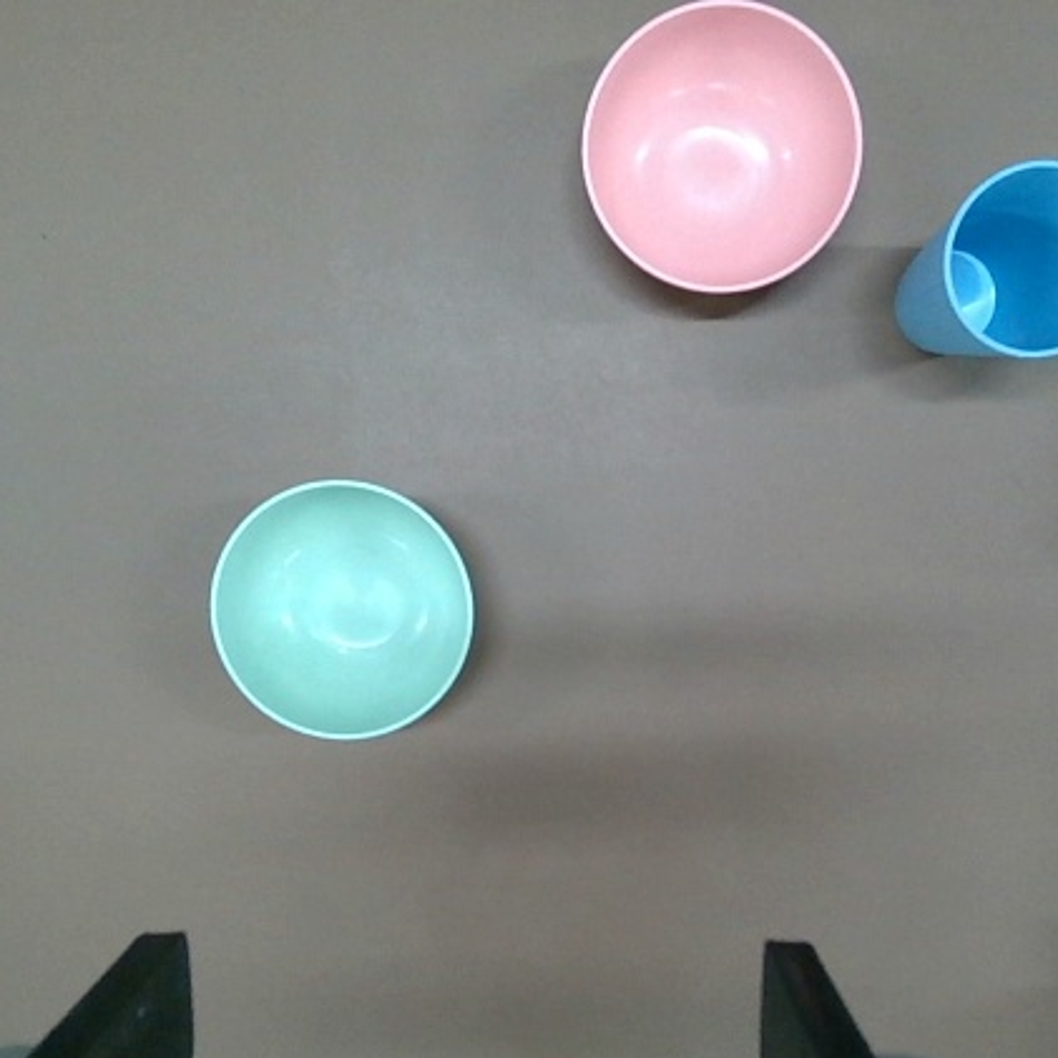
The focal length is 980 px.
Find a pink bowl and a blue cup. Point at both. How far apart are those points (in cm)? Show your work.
Pink bowl: pixel (725, 114), depth ≈ 50.2 cm
Blue cup: pixel (1026, 275), depth ≈ 49.4 cm
Offset in the image plane ≈ 17.6 cm
Depth offset = 50.2 − 49.4 = 0.8 cm
Straight-line distance = √(offset in the image plane² + depth offset²) = √(17.6² + 0.8²) = 17.6 cm
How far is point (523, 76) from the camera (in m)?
0.516
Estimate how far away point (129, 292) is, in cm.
53.3
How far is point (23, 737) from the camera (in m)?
0.568
